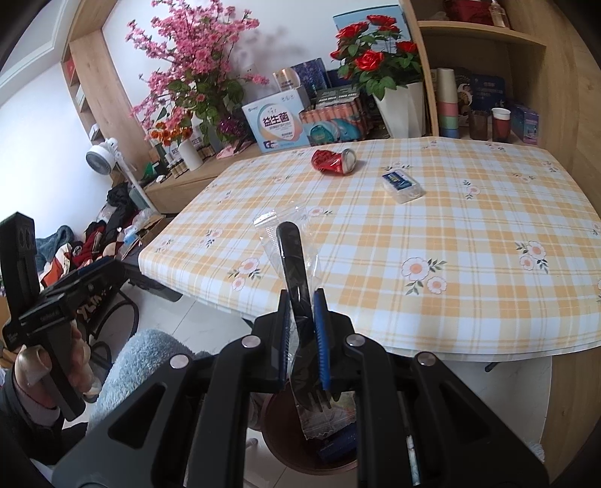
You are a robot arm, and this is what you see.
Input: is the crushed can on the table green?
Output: no, it's red
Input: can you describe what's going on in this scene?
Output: a black gripper is holding a fork with a dark handle in a clear plastic bag, near a table with a yellow checked floral cloth. a crushed can and a small packet lie on the table, with flowers, boxes and wooden shelves behind it. on the left, a hand is holding another black device, and there's a white lamp and a pile of clothes or fabric further back.
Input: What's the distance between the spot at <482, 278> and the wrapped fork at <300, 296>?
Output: 10.3 inches.
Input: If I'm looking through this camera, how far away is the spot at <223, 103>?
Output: 41.3 inches.
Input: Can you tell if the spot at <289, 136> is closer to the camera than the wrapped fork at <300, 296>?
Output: No.
